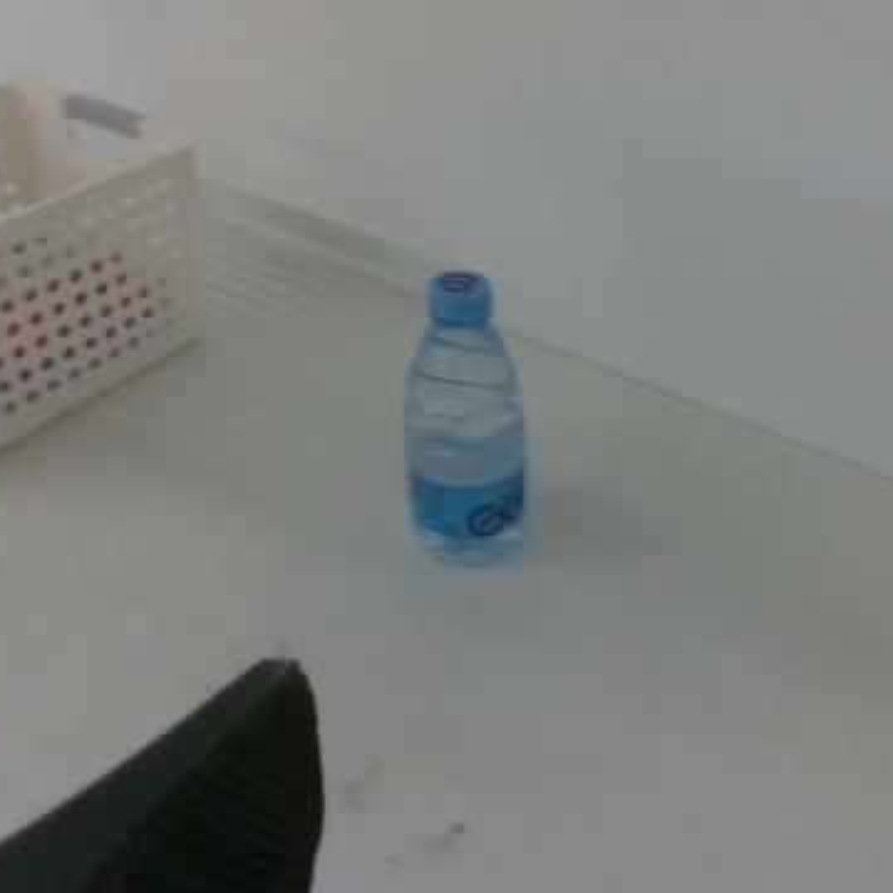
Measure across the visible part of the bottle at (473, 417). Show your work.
True span ≈ 6.0 cm
Opposite edges: (405, 417), (522, 417)
Span in the image = 522 - 405 = 117 px
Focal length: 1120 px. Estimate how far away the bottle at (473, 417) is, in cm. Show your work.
Distance = focal length · true span / span in the image = 1120 · 6.0 / 117 = 57.4 cm
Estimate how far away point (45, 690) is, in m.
0.53
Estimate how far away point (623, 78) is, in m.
0.68
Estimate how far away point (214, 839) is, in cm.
9.1
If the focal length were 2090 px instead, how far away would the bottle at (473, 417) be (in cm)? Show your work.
Distance = focal length · true span / span in the image = 2090 · 6.0 / 117 = 107.2 cm
